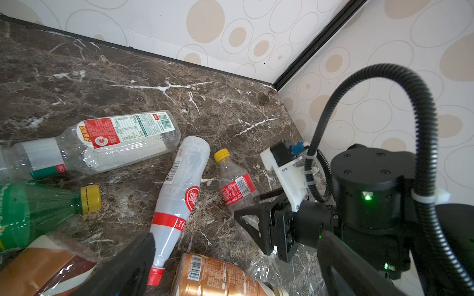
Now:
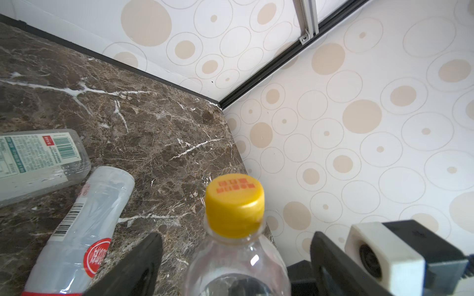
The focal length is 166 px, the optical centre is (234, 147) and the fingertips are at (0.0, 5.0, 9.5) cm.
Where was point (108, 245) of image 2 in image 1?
[197, 192]
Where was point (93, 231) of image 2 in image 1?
[189, 180]
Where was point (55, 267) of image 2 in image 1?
[170, 198]
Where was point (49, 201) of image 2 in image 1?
[159, 162]
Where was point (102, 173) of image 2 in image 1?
[189, 140]
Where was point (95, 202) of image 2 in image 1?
[187, 160]
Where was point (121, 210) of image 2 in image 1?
[203, 169]
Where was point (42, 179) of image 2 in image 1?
[156, 142]
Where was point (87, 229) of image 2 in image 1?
[185, 178]
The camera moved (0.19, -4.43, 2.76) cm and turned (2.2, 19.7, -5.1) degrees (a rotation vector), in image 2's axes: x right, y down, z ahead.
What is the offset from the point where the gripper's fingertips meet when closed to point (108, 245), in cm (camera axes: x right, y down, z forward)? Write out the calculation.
Match in image 1: (197, 192)
Lens distortion: small
Without the rotation = (197, 192) rotated by (-2.2, -19.7, 5.1) degrees = (123, 200)
Shift in y = 200 − 245 = -45 px
Pixels from centre = 200 − 147 = 53 px
Depth = (focal length × move down − pixels from centre × move ahead) / shift = (166 × (-4.43) − 53 × 2.76) / (-45) = (-735.38 − 146.28) / (-45) = -881.66 / (-45) = 19.6 cm
Right of the camera ≈ -15.0 cm
Down from the camera ≈ 10.8 cm
From the fingertips = (right, down, depth) − fingertips = (-15.0, 10.8, 19.6) − (0.0, 5.0, 9.5) = (-15.0, 5.8, 10.1) cm
Is that point where the fingertips would close? no
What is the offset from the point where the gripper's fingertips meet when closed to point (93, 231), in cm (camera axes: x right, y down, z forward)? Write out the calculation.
Match in image 1: (189, 180)
Lens distortion: small
Without the rotation = (189, 180) rotated by (-2.2, -19.7, 5.1) degrees = (114, 186)
Shift in y = 186 − 231 = -45 px
Pixels from centre = 186 − 147 = 39 px
Depth = (focal length × move down − pixels from centre × move ahead) / shift = (166 × (-4.43) − 39 × 2.76) / (-45) = (-735.38 − 107.64) / (-45) = -843.02 / (-45) = 18.7 cm
Right of the camera ≈ -15.9 cm
Down from the camera ≈ 8.9 cm
From the fingertips = (right, down, depth) − fingertips = (-15.9, 8.9, 18.7) − (0.0, 5.0, 9.5) = (-15.9, 3.9, 9.2) cm
Is that point where the fingertips would close? no
